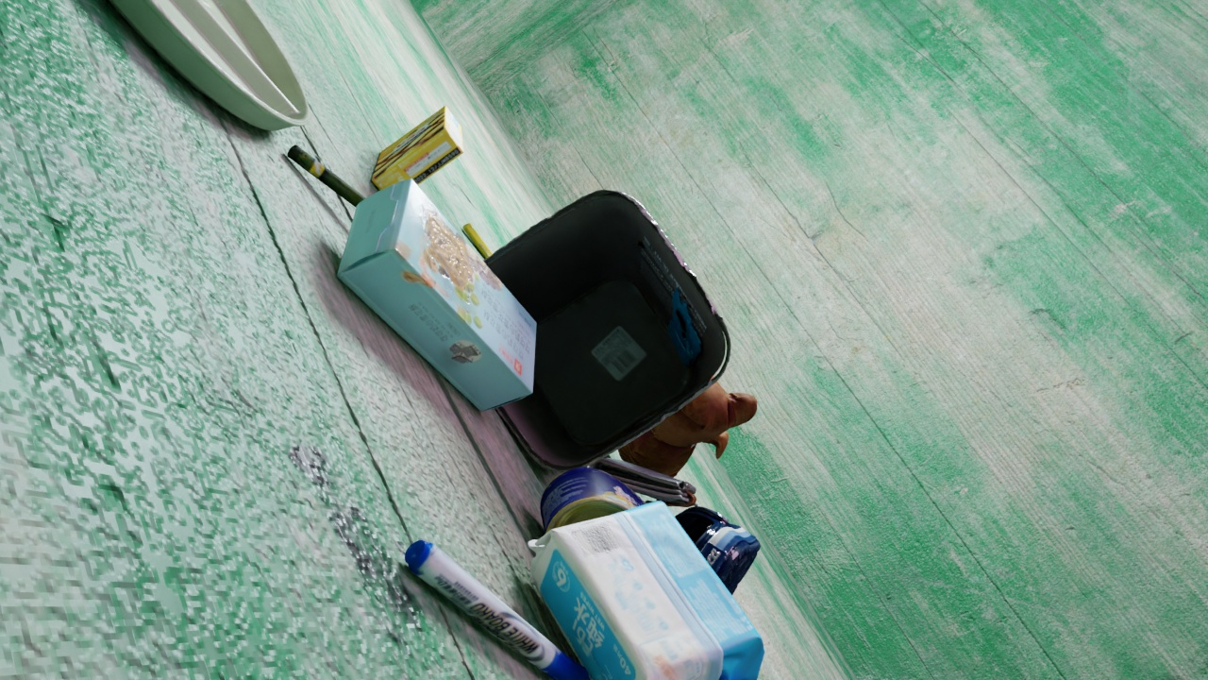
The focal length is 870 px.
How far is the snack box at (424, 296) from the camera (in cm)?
63.0
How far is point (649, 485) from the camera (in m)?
0.917
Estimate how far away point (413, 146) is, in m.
0.852
